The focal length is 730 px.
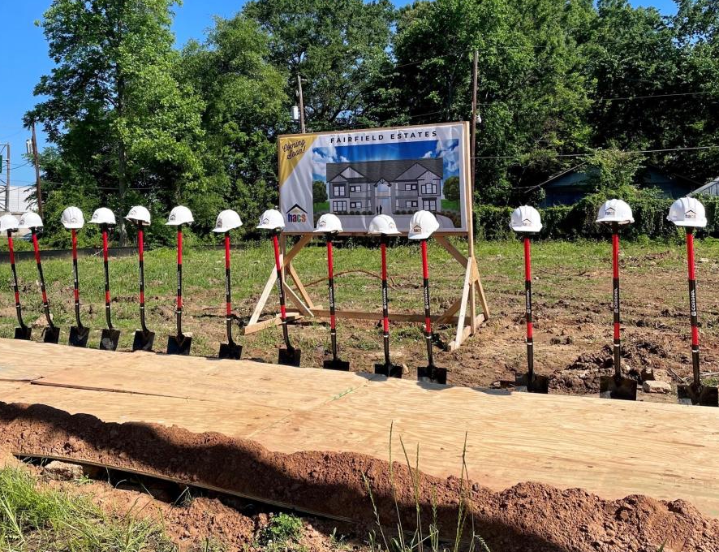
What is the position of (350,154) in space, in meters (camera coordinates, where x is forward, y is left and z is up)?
(10.17, 0.12, 1.70)

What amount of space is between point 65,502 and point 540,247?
2356cm

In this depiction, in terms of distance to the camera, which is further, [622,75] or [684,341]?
[622,75]

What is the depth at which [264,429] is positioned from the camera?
493 centimetres

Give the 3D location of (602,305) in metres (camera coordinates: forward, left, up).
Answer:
(12.17, -4.06, -0.49)

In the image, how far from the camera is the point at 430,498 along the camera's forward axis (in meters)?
3.66

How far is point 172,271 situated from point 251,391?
13.1 metres

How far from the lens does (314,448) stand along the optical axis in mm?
4515

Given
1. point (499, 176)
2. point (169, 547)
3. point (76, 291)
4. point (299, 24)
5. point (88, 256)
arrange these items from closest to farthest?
point (169, 547) → point (76, 291) → point (88, 256) → point (499, 176) → point (299, 24)

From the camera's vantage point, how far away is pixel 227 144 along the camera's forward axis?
41688mm

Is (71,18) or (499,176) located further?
(499,176)

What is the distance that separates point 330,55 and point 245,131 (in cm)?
848

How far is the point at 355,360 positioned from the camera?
345 inches

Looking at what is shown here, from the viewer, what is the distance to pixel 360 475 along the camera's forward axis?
3911 mm

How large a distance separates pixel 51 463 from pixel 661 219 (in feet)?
92.6

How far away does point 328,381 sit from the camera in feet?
20.5

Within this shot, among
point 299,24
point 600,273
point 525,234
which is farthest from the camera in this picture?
point 299,24

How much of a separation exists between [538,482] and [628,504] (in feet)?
1.65

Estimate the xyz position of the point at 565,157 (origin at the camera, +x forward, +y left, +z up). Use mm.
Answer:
(41601, -11741, 6740)

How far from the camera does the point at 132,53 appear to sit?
109 ft

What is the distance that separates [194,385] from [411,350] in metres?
3.81

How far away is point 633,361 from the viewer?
27.3 feet

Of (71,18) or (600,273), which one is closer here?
(600,273)
